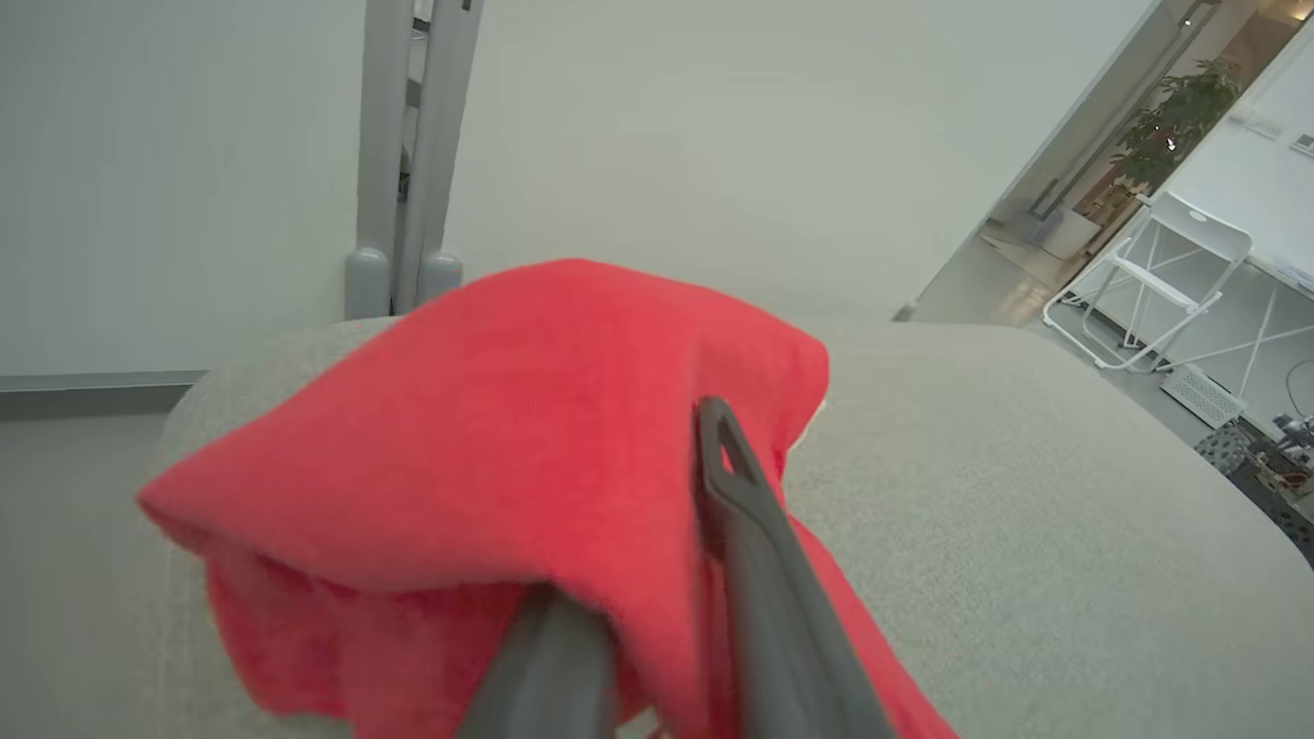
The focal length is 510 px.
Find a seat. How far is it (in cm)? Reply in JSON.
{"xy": [1211, 234], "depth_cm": 226.4}
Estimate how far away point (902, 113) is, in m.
0.70
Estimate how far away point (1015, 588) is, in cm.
27.9
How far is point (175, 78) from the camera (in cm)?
34.7
